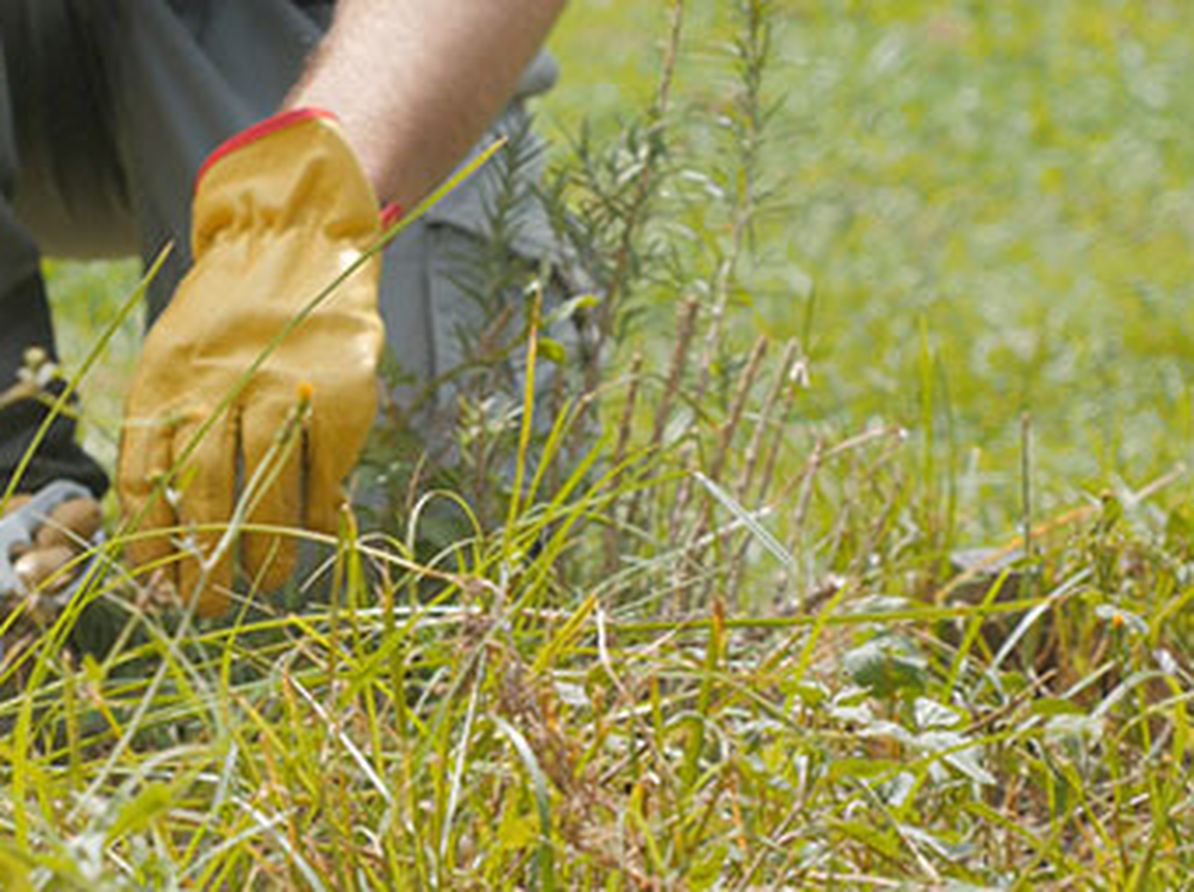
Query: At what distance from the camera does the red glove cuff seen at x=274, y=127 appear in m? Round it.
Result: 1.3 metres, roughly.
